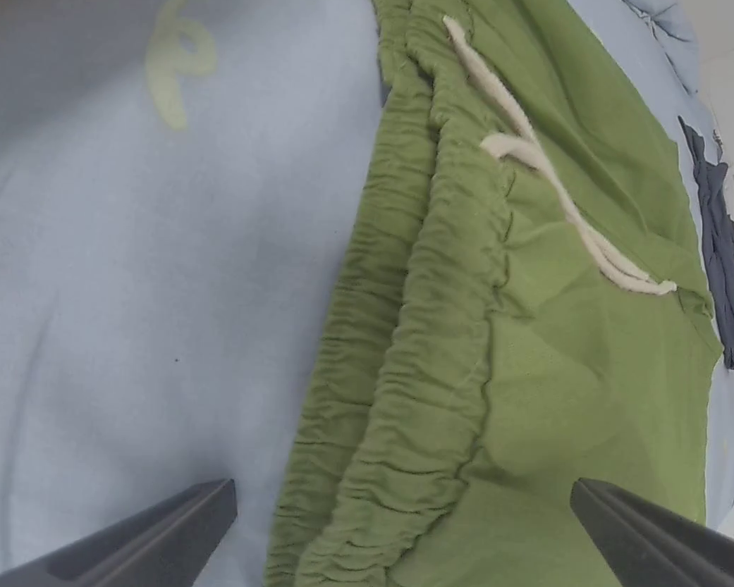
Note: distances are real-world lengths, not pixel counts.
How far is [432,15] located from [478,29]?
0.024 metres

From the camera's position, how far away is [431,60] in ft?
0.389

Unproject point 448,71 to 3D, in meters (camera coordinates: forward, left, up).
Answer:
(0.119, -0.028, 0.081)

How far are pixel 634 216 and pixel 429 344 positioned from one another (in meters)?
0.195

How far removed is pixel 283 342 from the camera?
100mm

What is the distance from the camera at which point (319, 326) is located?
107mm

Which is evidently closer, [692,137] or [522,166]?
[522,166]

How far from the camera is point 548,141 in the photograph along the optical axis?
159mm

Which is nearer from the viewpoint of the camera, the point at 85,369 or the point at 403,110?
the point at 85,369

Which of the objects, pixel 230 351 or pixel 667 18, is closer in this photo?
pixel 230 351

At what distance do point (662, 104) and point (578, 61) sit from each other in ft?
1.550

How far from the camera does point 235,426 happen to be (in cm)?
9.0

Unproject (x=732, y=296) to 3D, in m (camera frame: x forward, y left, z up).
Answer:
(0.436, -0.610, 0.004)

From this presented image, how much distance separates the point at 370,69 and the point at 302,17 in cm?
3.3

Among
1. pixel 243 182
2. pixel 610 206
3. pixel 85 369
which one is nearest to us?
pixel 85 369

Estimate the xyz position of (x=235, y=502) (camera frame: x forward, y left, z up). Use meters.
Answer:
(0.084, 0.035, -0.053)

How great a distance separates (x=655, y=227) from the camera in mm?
216

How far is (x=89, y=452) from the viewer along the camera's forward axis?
0.071 m

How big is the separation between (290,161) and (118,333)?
69mm

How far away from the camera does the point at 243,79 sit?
10.5 cm

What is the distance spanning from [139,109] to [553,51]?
0.199 metres

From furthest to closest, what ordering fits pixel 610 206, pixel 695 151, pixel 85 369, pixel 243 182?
1. pixel 695 151
2. pixel 610 206
3. pixel 243 182
4. pixel 85 369

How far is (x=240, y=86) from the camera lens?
10.4 cm
